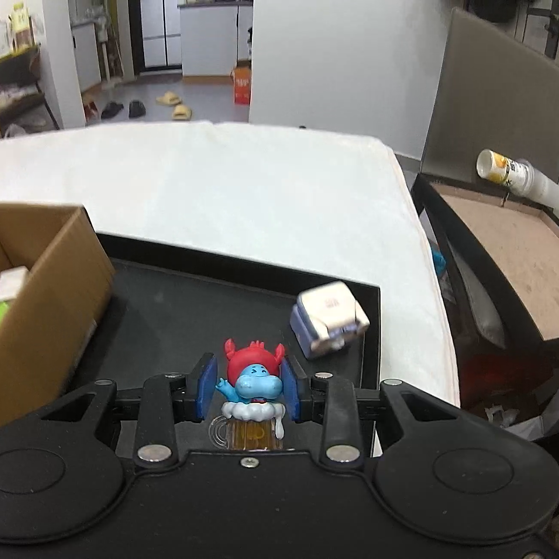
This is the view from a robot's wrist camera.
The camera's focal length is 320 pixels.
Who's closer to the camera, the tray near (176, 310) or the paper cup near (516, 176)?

the tray

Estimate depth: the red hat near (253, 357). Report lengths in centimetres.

13.8cm

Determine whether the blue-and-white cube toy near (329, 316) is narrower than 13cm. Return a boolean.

true

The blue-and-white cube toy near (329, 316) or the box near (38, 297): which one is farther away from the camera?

the blue-and-white cube toy

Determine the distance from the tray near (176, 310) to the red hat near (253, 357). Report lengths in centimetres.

15.7cm

